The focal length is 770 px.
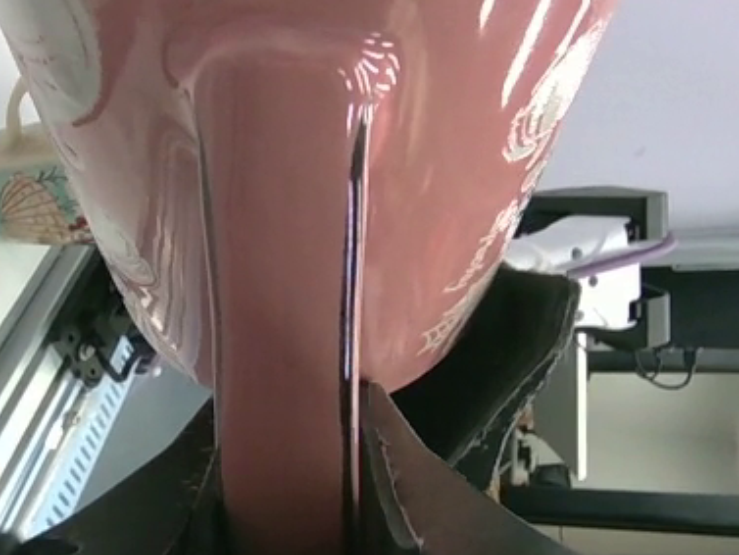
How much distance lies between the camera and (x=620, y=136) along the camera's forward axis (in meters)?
0.845

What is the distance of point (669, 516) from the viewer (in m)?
3.770

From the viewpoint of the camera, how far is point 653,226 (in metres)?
0.471

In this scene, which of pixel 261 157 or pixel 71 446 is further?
pixel 71 446

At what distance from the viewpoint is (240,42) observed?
8.7 centimetres

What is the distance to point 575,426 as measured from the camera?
1127 mm

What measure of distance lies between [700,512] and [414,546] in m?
4.207

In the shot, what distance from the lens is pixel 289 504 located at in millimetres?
104

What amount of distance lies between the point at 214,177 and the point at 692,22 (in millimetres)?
762

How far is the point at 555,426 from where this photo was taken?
1.169 m

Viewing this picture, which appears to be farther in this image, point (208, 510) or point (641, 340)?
point (641, 340)

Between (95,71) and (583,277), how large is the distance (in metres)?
0.391

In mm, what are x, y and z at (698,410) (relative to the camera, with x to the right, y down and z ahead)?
(1846, 755, 4471)

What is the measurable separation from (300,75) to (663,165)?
33.40 inches

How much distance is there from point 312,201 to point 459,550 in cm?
4.3

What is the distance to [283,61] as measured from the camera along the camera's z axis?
0.282 feet

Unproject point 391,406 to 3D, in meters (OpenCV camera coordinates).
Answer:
(0.003, 0.022, 0.128)

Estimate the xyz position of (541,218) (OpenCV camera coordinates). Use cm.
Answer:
(11.1, -3.8, 51.4)

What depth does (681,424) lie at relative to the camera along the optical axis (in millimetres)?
4481

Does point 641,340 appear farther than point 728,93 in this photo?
No

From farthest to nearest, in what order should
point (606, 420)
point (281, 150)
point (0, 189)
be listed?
1. point (606, 420)
2. point (0, 189)
3. point (281, 150)

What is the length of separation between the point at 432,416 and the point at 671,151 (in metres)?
0.748

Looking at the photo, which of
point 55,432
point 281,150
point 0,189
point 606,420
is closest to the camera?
point 281,150
